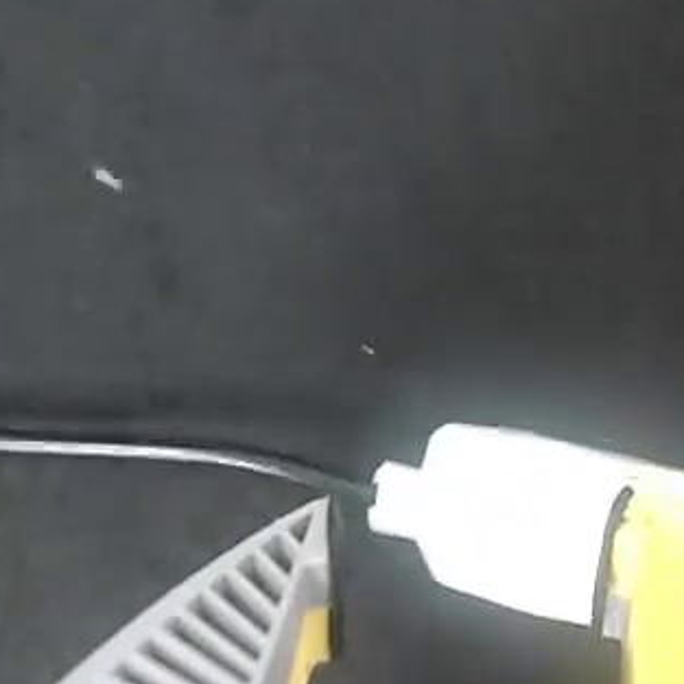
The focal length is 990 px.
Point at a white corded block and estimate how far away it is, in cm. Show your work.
Position in the image: (503, 510)
Edge pixels: (556, 620), (597, 450)
Size in pixels = √((597 − 556)² + (620 − 450)²) = 175 px
Physical size ≈ 2.5 cm
Depth = focal length × physical size / size in pixels = 990 × 2.5 / 175 = 14.1 cm
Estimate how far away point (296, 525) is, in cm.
12.1
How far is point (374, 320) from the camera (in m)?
0.157
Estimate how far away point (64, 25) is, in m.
0.147
